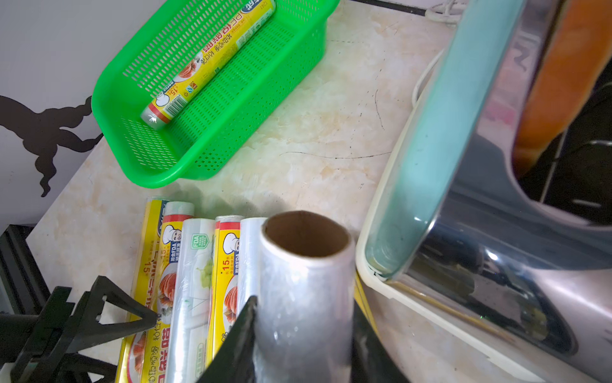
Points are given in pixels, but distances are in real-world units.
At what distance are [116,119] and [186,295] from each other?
276 millimetres

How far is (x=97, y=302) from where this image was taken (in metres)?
0.218

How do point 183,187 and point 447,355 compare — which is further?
point 183,187

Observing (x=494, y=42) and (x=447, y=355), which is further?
(x=447, y=355)

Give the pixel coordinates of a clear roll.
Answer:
[305,285]

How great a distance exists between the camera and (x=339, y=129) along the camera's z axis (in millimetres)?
314

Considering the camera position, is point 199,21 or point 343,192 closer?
point 343,192

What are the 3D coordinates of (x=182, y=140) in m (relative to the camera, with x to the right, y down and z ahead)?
(-0.209, -0.072, 0.387)

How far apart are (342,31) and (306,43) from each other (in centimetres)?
11.7

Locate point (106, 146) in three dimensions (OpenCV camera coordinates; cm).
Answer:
(-39.9, -7.2, 44.7)

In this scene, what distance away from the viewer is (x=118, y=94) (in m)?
0.369

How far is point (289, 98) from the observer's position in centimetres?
35.4

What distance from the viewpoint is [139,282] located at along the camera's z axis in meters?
0.280

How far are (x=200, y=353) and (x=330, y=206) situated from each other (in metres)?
0.222

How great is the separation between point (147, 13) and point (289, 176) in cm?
50.1

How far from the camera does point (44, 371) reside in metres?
0.192

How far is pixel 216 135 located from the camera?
263mm

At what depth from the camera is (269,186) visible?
1.047 ft
